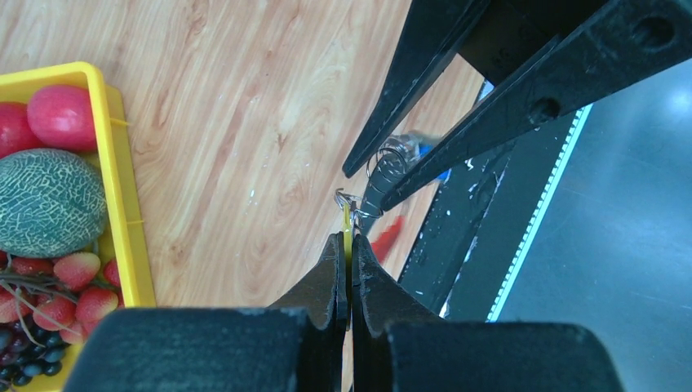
Which is more close to camera, the surface at x=286, y=60 or the surface at x=675, y=31?
Answer: The surface at x=675, y=31
distance camera the surface at x=28, y=59
Report lengths in inches.
Answer: About 18 inches
What depth does the camera see the surface at x=250, y=114 at? Report lengths in inches.
Answer: About 18 inches
Where along the depth axis is the surface at x=672, y=291, counting from the camera? Report lengths in inches.
Answer: About 17 inches
How far is the surface at x=28, y=59 from the surface at x=286, y=60? Report lengths in inches.
Answer: About 13 inches
Camera distance of the surface at x=35, y=328? Report lengths in inches.
Answer: About 16 inches
